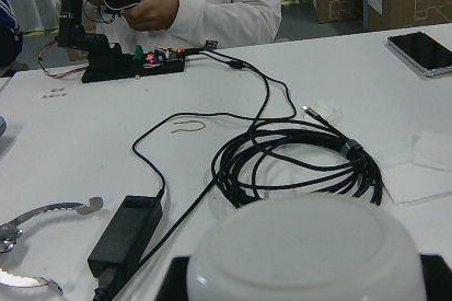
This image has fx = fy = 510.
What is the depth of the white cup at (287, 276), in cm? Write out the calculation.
Physical size ≈ 5.5 cm
Edge pixels: (187, 276), (421, 276)
Size in the image = 421 − 187 = 234 px
Depth = focal length × physical size / size in the image = 510 × 5.5 / 234 = 12.0 cm
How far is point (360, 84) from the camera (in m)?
0.883
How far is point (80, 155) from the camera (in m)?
0.773
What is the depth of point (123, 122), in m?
0.847
